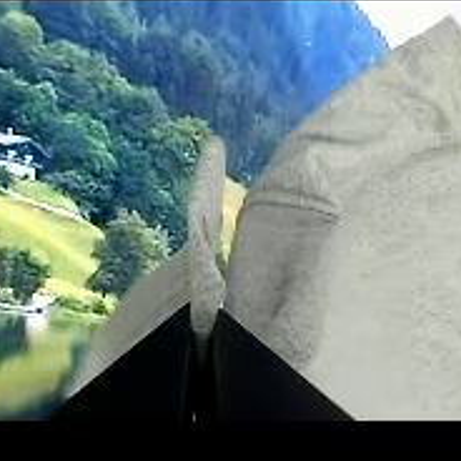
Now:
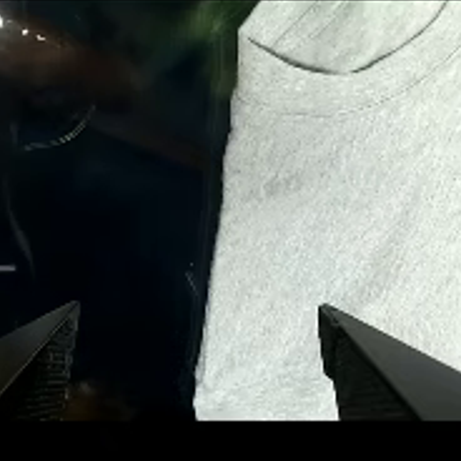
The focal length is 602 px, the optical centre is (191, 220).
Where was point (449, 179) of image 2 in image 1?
out of view
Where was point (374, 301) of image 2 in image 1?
out of view
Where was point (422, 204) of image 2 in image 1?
out of view
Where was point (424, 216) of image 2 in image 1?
out of view
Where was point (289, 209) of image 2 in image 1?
out of view
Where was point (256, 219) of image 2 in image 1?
out of view
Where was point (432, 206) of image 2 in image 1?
out of view
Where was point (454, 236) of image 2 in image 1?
out of view
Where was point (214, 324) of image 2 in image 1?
out of view
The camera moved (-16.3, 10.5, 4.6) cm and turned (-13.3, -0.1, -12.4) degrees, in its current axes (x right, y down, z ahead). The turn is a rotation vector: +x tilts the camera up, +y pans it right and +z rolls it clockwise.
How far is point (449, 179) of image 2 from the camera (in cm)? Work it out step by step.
Match in image 1: out of view, so can't triangulate
Depth by eye ≈ 34.6 cm
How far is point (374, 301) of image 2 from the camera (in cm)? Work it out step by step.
Match in image 1: out of view, so can't triangulate
Depth by eye ≈ 37.3 cm
